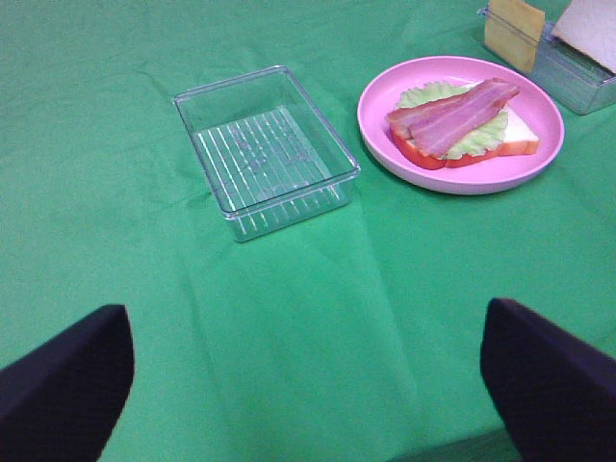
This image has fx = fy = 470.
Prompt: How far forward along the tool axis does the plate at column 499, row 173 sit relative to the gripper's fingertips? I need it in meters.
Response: roughly 0.356 meters

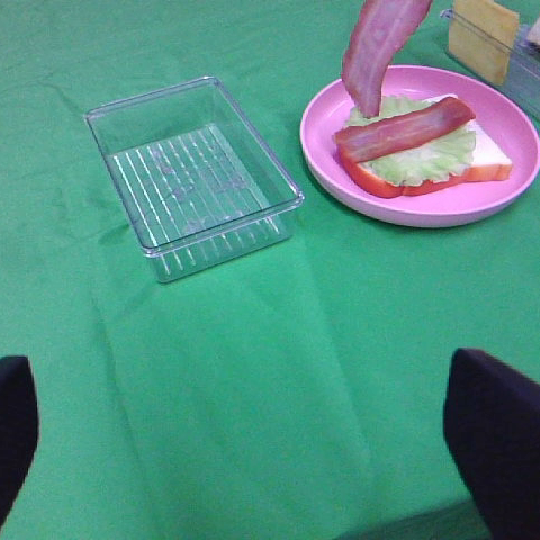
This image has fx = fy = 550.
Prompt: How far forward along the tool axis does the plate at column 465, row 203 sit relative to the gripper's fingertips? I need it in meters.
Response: roughly 0.356 meters

